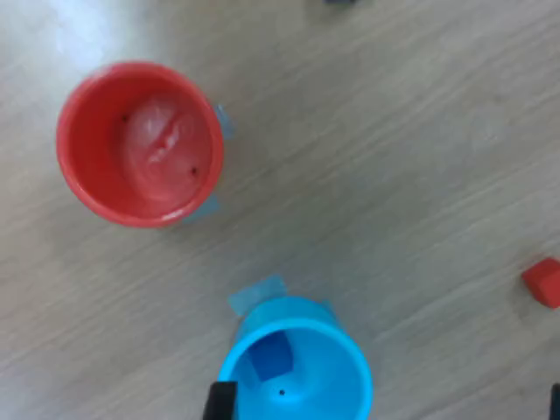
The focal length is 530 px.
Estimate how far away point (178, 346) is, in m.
0.41
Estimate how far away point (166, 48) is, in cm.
37.6
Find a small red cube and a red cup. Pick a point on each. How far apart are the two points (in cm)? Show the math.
Small red cube: at (541, 277), depth ≈ 39.5 cm
Red cup: at (141, 142), depth ≈ 37.9 cm
Offset across the image ≈ 30.5 cm
Depth offset = 39.5 − 37.9 = 1.6 cm
Straight-line distance = √(offset across the image² + depth offset²) = √(30.5² + 1.6²) = 30.5 cm
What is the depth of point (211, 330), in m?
0.41
